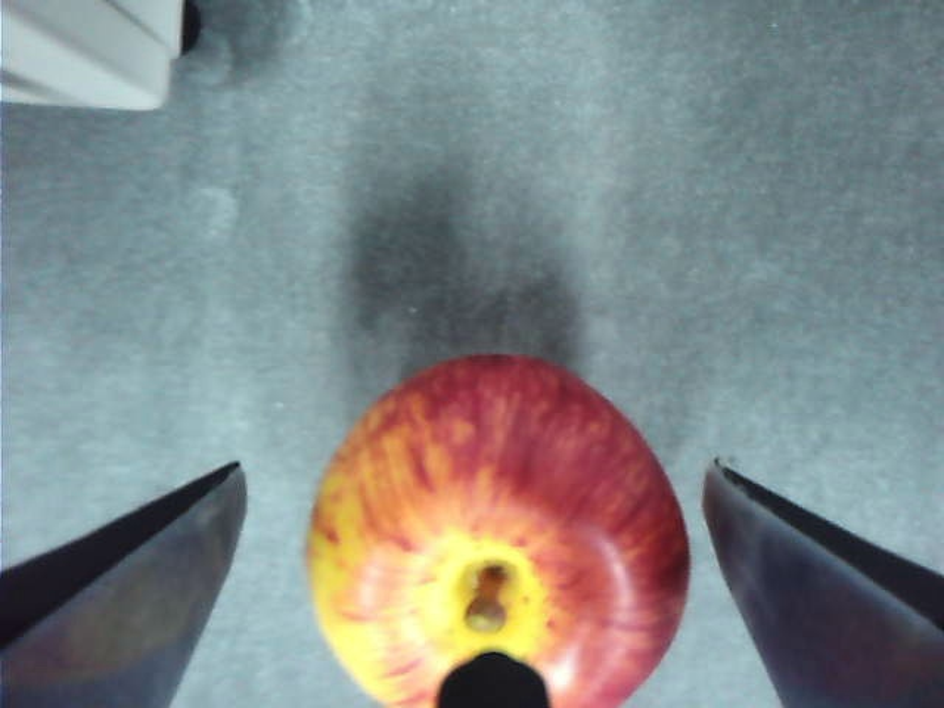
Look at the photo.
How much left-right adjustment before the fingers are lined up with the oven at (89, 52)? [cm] Estimate: 7.1 cm left.
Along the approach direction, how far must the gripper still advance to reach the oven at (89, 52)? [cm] About 1.7 cm.
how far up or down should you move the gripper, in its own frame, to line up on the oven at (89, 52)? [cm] You'd move 8.0 cm up.
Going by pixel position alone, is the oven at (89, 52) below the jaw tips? No.
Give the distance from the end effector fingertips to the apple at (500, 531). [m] Estimated at 0.022 m.
